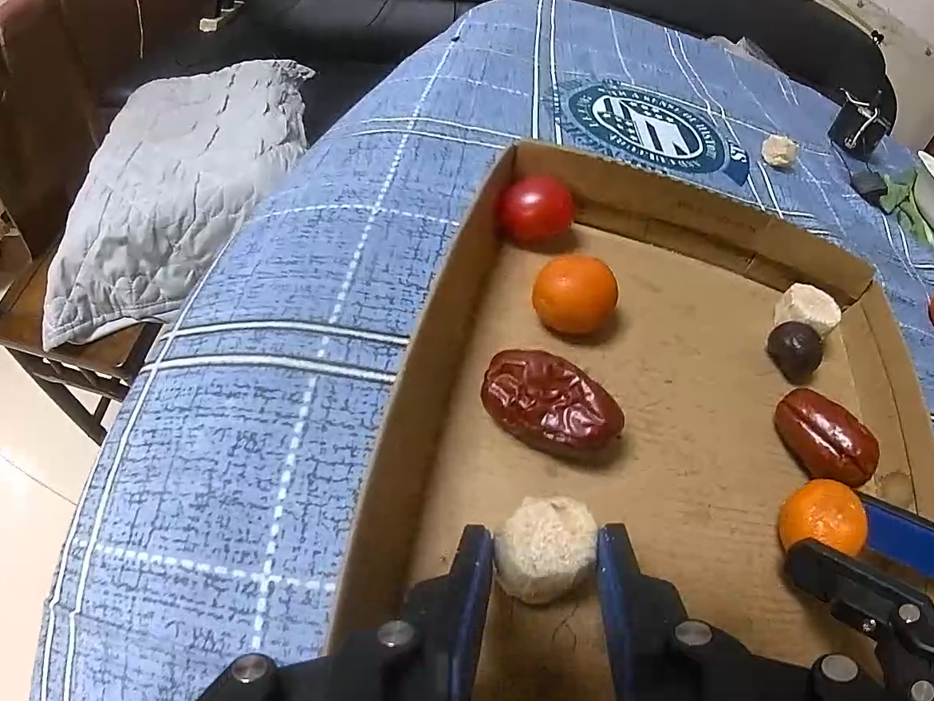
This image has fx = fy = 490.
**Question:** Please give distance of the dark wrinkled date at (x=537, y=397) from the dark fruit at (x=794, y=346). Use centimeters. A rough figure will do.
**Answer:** 12 cm

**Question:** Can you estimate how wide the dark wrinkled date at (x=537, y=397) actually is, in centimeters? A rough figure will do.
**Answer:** 3 cm

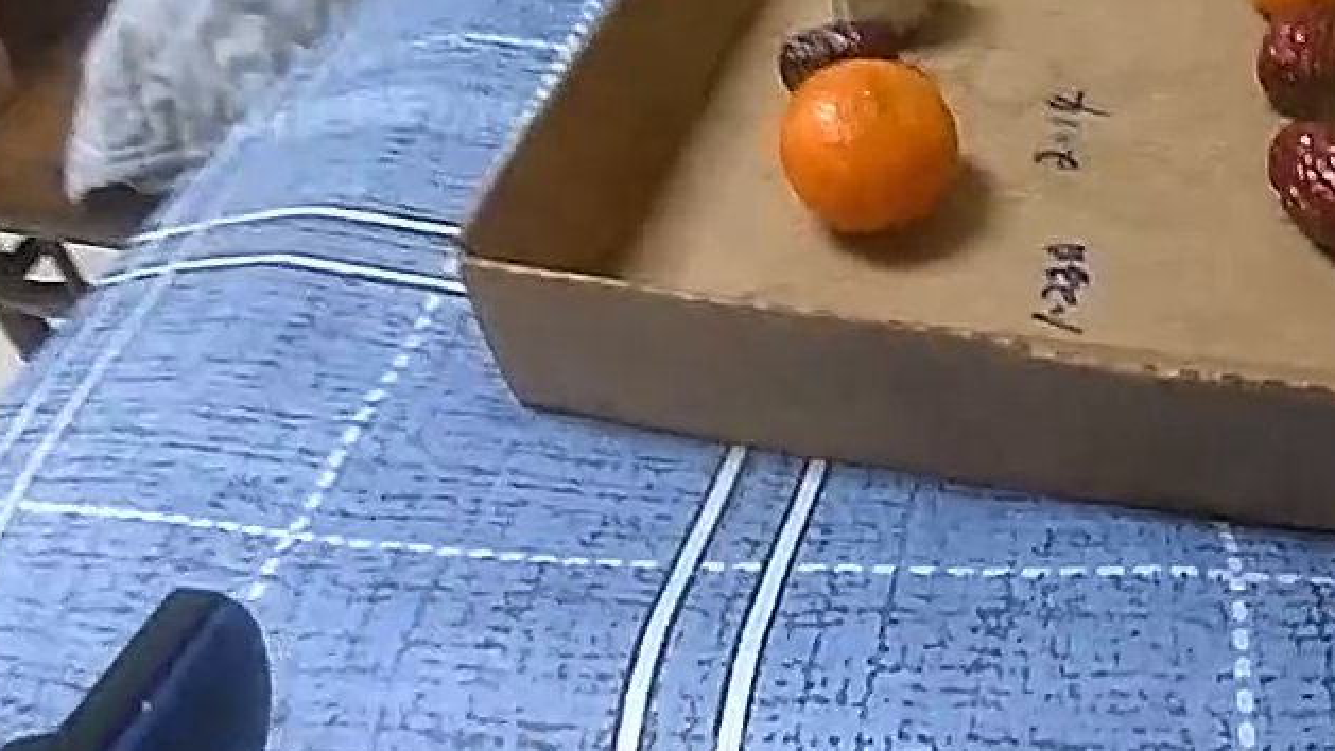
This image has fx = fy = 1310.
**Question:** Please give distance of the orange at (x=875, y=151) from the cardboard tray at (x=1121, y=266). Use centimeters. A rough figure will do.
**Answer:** 5 cm

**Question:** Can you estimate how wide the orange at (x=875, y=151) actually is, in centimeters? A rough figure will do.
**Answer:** 3 cm

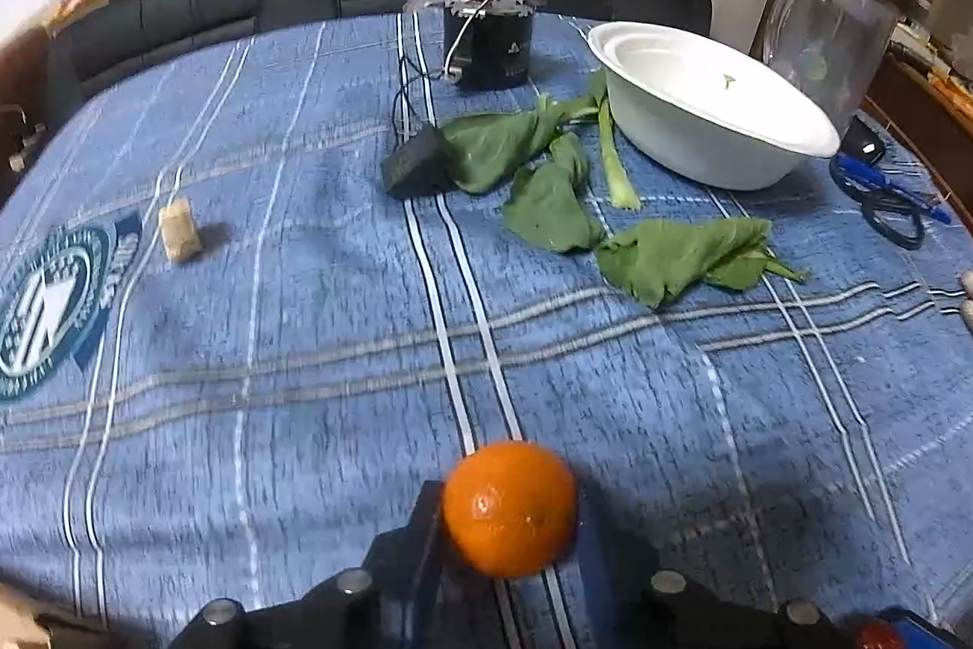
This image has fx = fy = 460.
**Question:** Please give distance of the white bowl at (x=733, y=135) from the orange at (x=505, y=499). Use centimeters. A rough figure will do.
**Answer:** 18 cm

